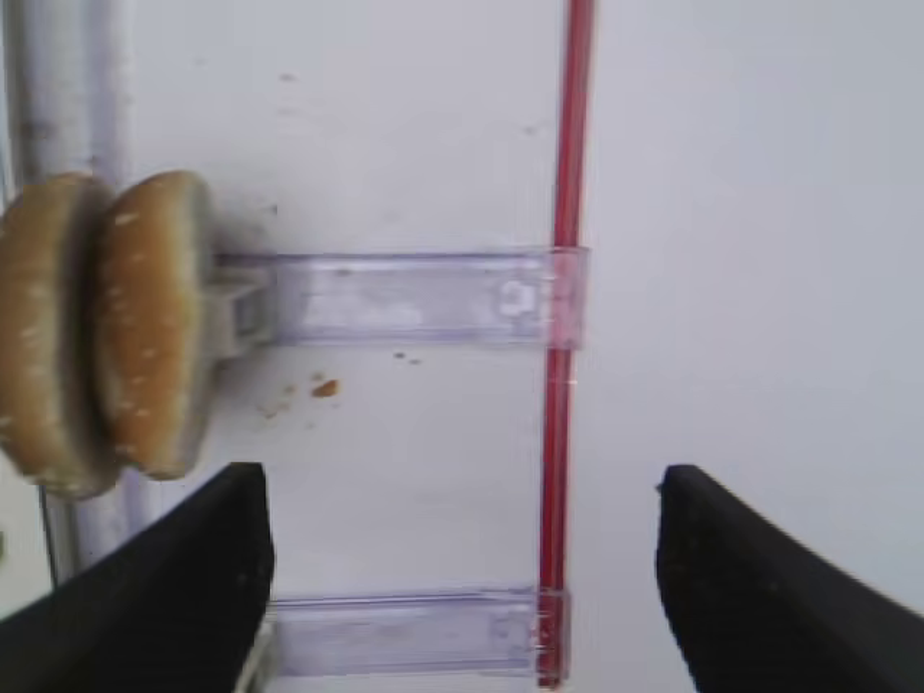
Give the straight-line distance between the red strip located at x=563, y=363 and the tool tip. [cm]
15.5 centimetres
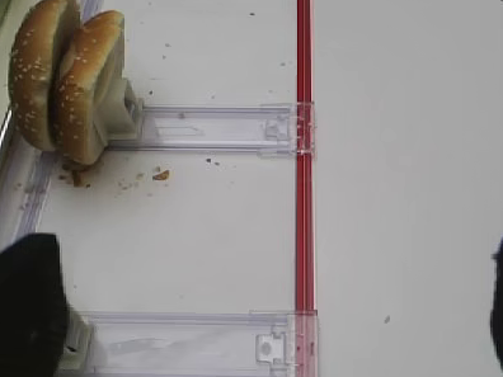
Give the straight-line distance between the bun halves located at x=67, y=86 and the tool tip. [cm]
24.1 centimetres
